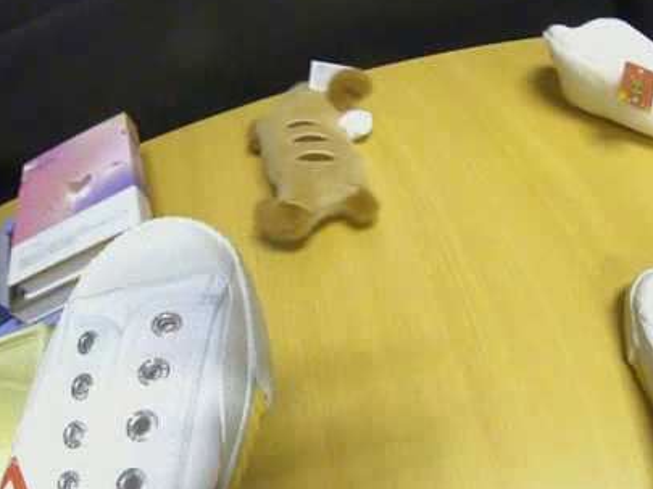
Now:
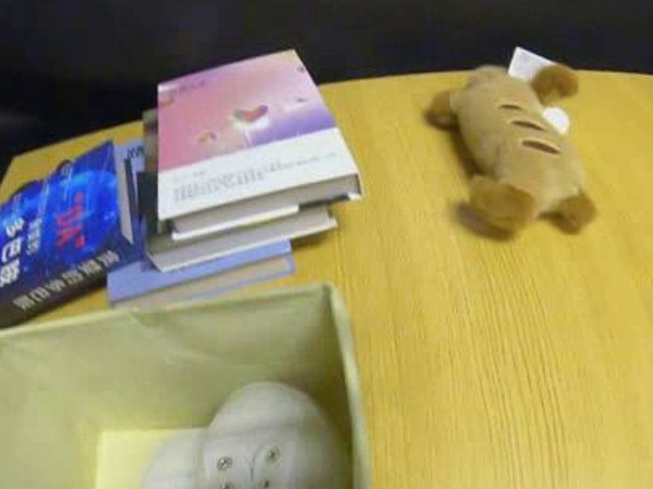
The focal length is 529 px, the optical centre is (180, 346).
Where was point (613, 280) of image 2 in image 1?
[404, 265]
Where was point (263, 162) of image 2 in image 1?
[77, 227]
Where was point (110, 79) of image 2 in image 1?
[0, 159]
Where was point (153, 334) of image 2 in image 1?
out of view
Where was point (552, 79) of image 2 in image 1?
[342, 85]
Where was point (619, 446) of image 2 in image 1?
[407, 421]
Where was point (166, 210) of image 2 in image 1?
[13, 278]
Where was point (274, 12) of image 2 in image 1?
[111, 79]
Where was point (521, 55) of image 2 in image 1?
[317, 67]
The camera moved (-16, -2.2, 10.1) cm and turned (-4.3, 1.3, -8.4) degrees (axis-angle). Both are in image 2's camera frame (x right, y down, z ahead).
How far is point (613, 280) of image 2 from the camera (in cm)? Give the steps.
In image 1: (404, 265)
Lens distortion: too large to triangulate
Depth ≈ 33.0 cm
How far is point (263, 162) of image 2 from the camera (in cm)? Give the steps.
In image 1: (77, 227)
Lens distortion: too large to triangulate
Depth ≈ 40.2 cm
